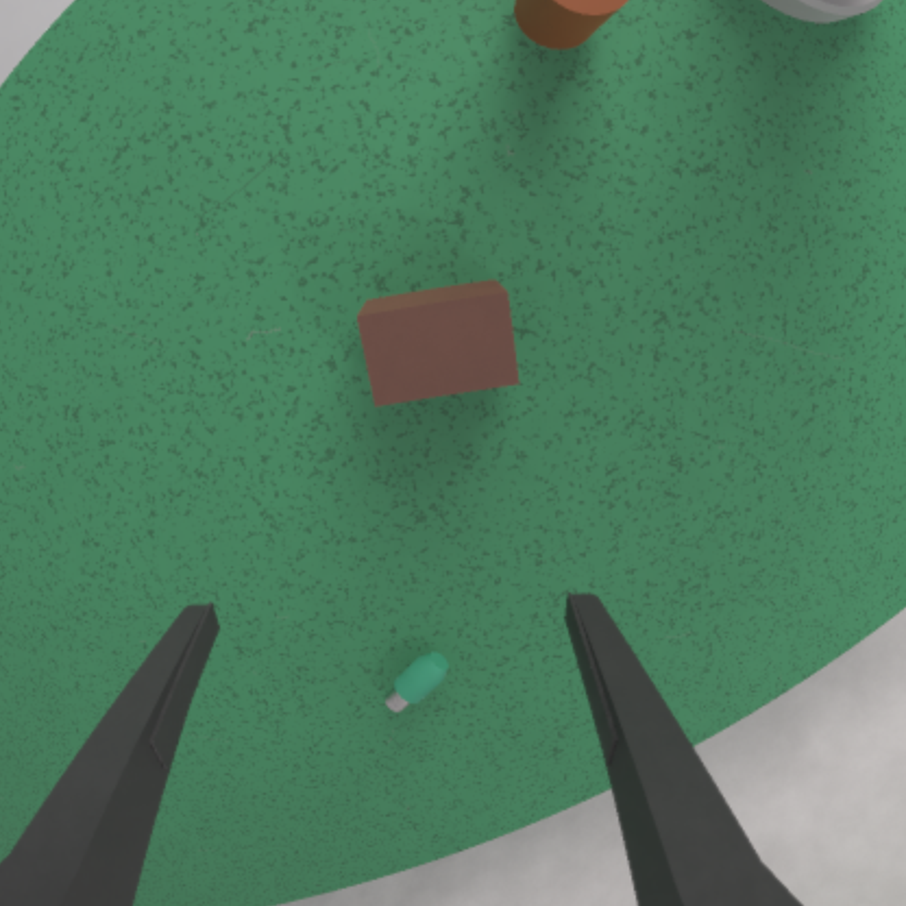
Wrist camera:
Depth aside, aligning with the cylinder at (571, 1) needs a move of 5.0 cm to the right and 13.6 cm up.
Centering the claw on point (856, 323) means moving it 20.3 cm to the right and 3.7 cm up.
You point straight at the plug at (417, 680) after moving 0.2 cm to the right and 14.2 cm down.
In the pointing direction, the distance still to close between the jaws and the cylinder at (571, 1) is 9.4 cm.
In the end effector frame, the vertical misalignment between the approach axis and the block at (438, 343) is 2.5 cm up.
